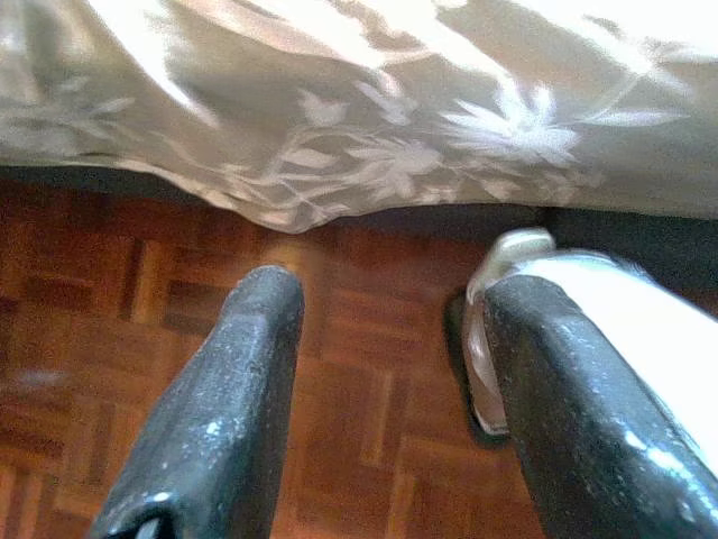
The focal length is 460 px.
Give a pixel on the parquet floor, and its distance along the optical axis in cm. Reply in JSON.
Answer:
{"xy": [136, 338], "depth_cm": 72.0}

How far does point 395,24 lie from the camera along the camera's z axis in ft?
0.681

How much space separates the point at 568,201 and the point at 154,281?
24.30 inches

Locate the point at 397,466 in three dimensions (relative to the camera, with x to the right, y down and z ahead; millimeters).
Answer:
(55, 281, 634)

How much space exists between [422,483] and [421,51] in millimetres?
584

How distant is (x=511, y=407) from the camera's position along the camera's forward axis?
0.288 ft

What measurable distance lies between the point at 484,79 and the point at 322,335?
0.496m

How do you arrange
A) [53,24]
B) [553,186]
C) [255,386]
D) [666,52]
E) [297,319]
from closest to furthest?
[255,386]
[297,319]
[666,52]
[53,24]
[553,186]

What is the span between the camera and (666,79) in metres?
0.196

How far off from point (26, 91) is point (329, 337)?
46.2cm

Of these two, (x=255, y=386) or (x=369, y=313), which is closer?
(x=255, y=386)

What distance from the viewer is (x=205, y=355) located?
6.5cm

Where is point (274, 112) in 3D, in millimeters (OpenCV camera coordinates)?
(-50, -92, 266)

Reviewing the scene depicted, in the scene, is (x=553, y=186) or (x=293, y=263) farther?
(x=293, y=263)

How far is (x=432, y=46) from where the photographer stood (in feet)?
0.685

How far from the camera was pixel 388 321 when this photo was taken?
642 mm

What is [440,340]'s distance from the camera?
0.631 metres

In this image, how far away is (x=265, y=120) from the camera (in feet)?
0.892
